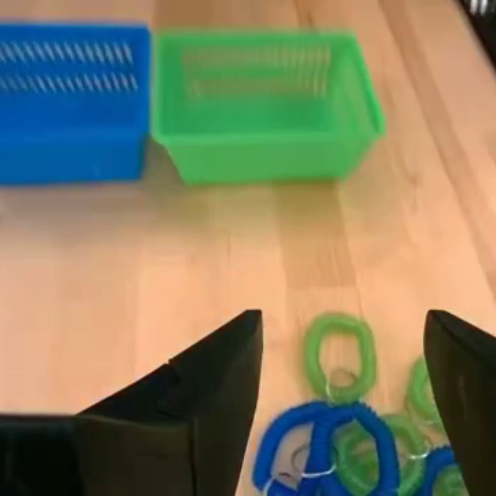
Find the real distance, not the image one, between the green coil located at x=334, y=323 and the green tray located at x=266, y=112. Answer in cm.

19

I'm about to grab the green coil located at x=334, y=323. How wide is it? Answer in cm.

4

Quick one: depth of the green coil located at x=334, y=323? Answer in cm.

29

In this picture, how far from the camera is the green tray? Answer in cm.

37

